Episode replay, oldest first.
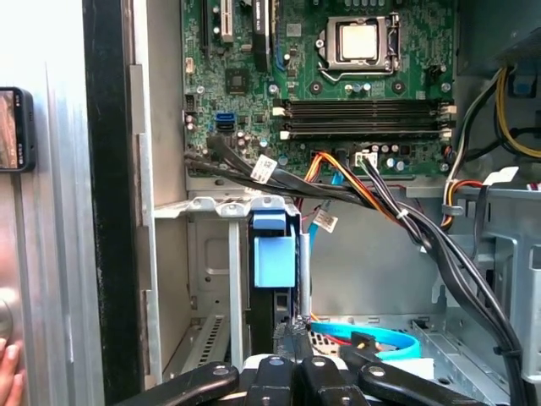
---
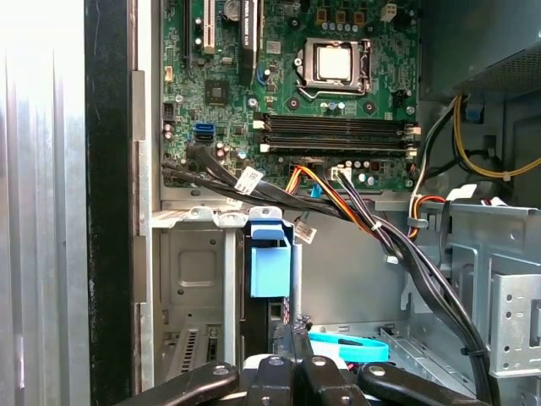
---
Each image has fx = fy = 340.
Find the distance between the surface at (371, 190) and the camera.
Approximately 332 mm

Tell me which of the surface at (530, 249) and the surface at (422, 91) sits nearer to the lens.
The surface at (530, 249)

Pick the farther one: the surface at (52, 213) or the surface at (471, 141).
The surface at (471, 141)

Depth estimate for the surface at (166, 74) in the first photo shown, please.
Approximately 259 mm

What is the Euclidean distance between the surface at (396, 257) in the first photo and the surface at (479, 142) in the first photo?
Approximately 134 mm

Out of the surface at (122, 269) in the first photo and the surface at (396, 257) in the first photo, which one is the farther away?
The surface at (396, 257) in the first photo

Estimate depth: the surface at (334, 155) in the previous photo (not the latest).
Approximately 288 mm

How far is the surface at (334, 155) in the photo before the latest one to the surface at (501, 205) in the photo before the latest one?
Approximately 129 mm

